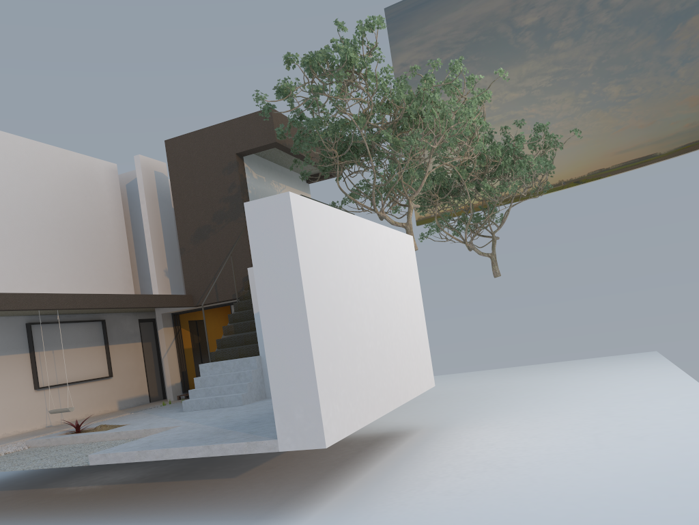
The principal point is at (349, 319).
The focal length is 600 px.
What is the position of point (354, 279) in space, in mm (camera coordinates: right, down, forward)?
(57, -451, 6751)

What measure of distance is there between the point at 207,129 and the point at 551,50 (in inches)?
537

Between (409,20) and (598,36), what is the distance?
7.56 m

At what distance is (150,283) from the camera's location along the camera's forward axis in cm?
1510

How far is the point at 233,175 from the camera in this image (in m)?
12.8

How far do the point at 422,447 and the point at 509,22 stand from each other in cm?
1893

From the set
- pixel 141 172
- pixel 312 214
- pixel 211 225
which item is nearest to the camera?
pixel 312 214

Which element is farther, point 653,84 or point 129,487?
point 653,84

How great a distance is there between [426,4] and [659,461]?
22.2 metres

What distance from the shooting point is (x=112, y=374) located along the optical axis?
13450 mm

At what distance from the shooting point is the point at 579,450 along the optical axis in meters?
6.64

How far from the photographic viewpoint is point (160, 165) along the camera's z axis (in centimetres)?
1479

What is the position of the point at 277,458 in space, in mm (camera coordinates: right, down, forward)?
(-1046, 2012, 8750)

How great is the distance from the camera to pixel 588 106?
20.1m

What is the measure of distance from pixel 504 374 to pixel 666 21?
11.9 metres

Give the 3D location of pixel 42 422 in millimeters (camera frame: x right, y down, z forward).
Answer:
(-5901, 1983, 11590)

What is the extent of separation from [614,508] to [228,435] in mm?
3748

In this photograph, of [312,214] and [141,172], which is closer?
[312,214]

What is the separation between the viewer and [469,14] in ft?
73.7

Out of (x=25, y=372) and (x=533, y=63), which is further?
(x=533, y=63)

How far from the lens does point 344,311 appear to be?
6.33 metres

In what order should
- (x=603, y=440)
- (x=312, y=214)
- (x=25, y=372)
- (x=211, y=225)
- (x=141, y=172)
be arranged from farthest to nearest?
(x=141, y=172), (x=211, y=225), (x=25, y=372), (x=603, y=440), (x=312, y=214)

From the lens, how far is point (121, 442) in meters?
8.04
